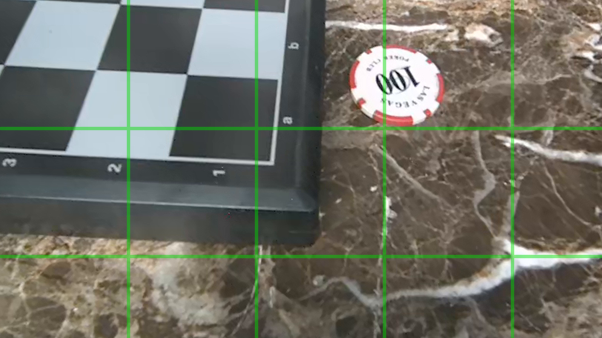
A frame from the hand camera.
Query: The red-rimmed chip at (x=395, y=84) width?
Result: 4.0cm
